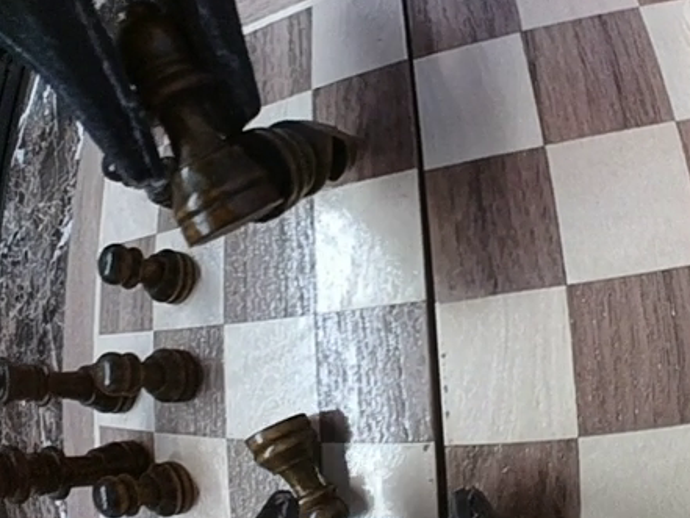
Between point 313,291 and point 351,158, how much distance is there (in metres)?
0.033

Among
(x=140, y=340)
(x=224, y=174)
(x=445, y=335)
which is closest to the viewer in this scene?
(x=224, y=174)

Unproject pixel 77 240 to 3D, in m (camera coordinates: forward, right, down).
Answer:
(0.187, -0.102, -0.007)

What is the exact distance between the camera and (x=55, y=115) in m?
0.267

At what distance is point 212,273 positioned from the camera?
147 mm

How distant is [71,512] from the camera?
165mm

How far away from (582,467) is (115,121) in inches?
4.05

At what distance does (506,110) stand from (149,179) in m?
0.078

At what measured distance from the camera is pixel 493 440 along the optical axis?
10.2cm

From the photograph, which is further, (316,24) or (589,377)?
(316,24)

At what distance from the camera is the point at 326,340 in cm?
12.5

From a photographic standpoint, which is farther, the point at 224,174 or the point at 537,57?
the point at 537,57

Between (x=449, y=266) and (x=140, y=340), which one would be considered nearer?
(x=449, y=266)

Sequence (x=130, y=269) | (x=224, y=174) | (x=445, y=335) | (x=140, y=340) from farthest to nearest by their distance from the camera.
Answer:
(x=140, y=340)
(x=130, y=269)
(x=445, y=335)
(x=224, y=174)

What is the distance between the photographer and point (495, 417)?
0.337 ft

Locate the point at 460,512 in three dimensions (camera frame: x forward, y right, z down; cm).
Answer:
(8.5, 2.0, 4.4)

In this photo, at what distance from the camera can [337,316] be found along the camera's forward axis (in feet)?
0.410

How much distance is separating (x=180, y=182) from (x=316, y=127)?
0.114 ft

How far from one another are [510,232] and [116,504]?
116mm

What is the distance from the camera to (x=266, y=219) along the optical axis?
0.090 metres

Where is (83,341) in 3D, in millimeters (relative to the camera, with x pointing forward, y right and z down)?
(174, -93, 30)

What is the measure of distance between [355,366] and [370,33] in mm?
87

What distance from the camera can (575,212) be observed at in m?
0.103
